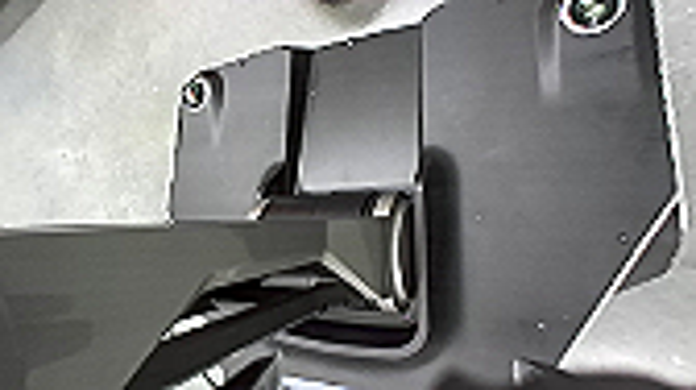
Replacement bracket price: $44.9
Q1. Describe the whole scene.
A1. A dark grey, angular plate with round fasteners near its upper corners fills much of the view. A grey-olive arm-like part reaches in from the left and meets a recess in the plate. Behind them is a pale, mottled surface.

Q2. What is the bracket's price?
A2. $44.9

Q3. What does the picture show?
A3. It shows a close-up of a dark mechanical plate with an arm-like part in front of it, against a pale grey surface.

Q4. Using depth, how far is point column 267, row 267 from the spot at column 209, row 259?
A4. 42 millimetres

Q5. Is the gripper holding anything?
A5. No object can be clearly seen in the gripper's grasp.

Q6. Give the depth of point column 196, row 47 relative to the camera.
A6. 998 millimetres

